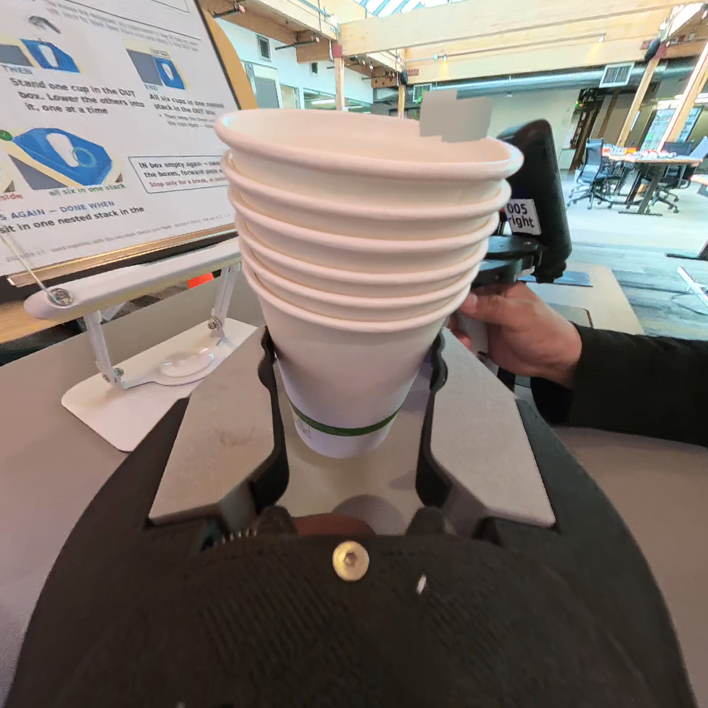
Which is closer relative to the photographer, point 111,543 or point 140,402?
point 111,543

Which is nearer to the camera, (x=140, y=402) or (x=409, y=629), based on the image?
(x=409, y=629)

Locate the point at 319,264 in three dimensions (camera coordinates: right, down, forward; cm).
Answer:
(-0.9, -2.4, 7.9)

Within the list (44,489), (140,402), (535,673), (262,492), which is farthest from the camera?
(140,402)

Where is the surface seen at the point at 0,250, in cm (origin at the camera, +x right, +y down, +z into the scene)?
(-21.9, -6.4, 18.4)

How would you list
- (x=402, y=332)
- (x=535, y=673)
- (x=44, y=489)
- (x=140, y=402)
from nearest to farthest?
(x=535, y=673)
(x=402, y=332)
(x=44, y=489)
(x=140, y=402)

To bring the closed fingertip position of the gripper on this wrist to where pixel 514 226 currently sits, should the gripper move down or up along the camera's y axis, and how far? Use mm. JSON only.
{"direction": "up", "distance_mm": 98}

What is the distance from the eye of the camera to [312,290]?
84mm

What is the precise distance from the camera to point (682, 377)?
246 millimetres

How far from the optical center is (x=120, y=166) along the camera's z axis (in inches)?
9.21

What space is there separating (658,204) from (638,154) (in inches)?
34.91

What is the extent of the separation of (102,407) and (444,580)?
393 mm

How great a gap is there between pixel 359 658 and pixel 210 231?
32.5cm

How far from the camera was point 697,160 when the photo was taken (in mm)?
3793

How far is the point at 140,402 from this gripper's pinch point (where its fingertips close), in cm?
29.7

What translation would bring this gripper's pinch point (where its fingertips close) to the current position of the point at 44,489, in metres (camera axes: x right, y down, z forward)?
(-0.255, 0.127, 0.093)

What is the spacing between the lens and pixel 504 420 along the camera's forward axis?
82mm

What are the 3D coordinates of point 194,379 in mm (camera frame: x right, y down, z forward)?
(-188, 31, 349)

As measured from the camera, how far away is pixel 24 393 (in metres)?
0.344

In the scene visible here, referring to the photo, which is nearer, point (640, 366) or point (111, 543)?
point (111, 543)

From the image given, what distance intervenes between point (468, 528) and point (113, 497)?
0.252 ft

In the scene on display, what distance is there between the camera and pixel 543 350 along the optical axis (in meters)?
0.253

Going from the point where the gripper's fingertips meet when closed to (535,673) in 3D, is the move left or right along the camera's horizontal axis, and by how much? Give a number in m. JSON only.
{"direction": "right", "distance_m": 0.024}

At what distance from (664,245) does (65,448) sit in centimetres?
499.9

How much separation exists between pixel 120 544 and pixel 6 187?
26.2cm

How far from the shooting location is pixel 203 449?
0.240ft

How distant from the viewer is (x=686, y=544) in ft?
0.667
